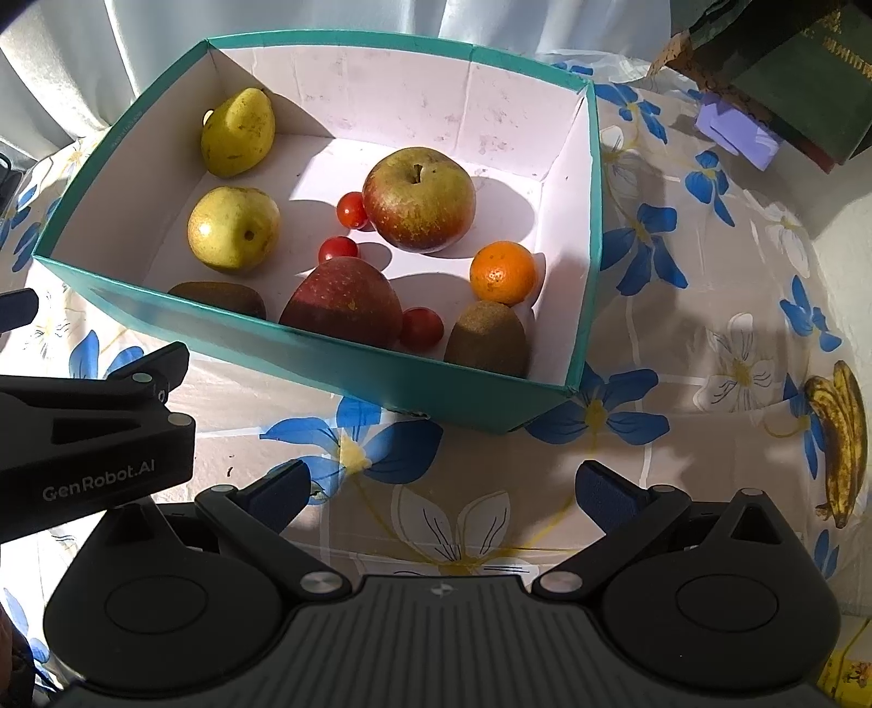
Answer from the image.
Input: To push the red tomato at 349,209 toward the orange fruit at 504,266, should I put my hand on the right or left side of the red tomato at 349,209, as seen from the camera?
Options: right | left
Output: left
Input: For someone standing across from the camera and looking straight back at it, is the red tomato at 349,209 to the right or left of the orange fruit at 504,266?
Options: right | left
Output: right
